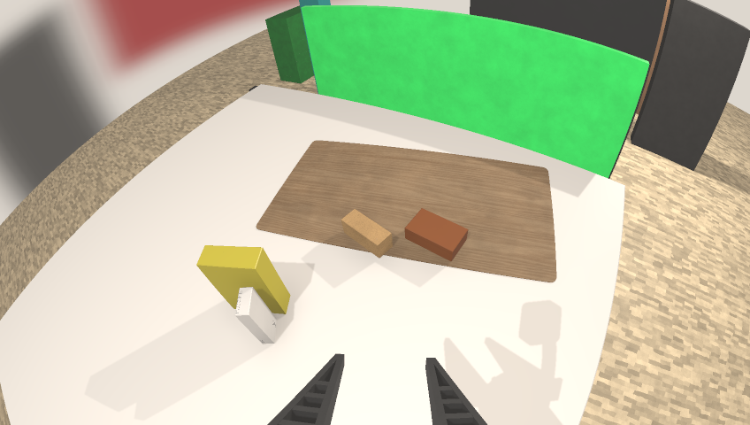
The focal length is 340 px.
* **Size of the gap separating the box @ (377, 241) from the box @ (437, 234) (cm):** 2cm
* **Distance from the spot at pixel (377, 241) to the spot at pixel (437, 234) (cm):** 8cm
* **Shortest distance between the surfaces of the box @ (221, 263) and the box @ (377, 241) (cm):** 12cm
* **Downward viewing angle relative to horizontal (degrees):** 47°
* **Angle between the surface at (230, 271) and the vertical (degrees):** 2°
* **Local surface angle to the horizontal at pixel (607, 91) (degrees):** 90°
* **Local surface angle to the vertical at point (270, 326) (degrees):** 0°
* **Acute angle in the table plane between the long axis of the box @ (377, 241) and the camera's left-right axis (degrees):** 44°
